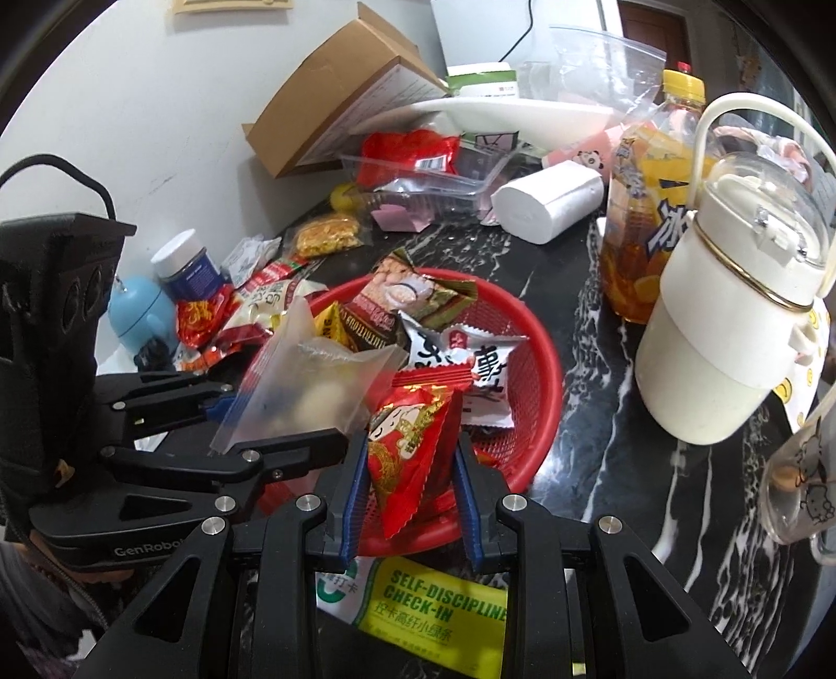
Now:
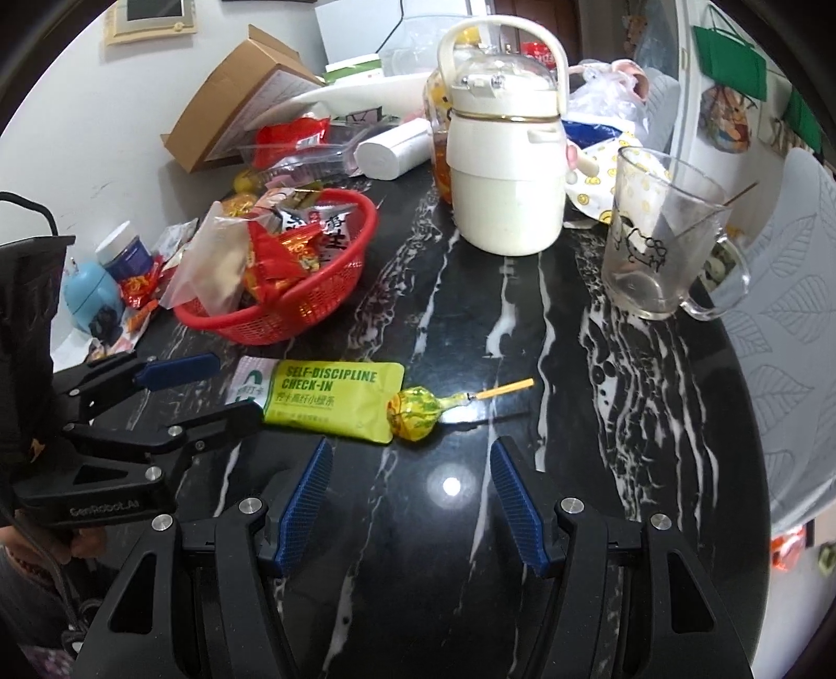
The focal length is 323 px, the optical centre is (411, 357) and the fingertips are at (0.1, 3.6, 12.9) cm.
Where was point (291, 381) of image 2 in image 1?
[397, 591]
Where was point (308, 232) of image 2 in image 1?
[451, 378]
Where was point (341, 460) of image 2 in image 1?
out of view
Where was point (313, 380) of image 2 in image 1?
[427, 600]
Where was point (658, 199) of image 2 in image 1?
out of view
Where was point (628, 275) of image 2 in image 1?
[786, 492]
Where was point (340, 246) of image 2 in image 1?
[492, 398]
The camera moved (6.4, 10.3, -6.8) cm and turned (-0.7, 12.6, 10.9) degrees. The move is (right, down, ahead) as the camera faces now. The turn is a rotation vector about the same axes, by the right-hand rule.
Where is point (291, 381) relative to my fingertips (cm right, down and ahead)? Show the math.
In image 1: (397, 591)
Lens distortion: too large to triangulate
Estimated depth ≈ 19.9 cm
Right of the camera ≈ -7.8 cm
Down from the camera ≈ 1.6 cm
From the fingertips = (right, down, depth) - fingertips = (-7.8, 1.6, 19.9) - (0.1, 3.6, 12.9) = (-7.9, -2.0, 7.0) cm
Between the fingers? no
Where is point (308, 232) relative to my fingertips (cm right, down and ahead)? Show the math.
In image 1: (451, 378)
Lens distortion: too large to triangulate
Estimated depth ≈ 22.1 cm
Right of the camera ≈ -7.7 cm
Down from the camera ≈ -9.4 cm
From the fingertips = (right, down, depth) - fingertips = (-7.7, -9.4, 22.1) - (0.1, 3.6, 12.9) = (-7.8, -13.0, 9.2) cm
Between the fingers? no
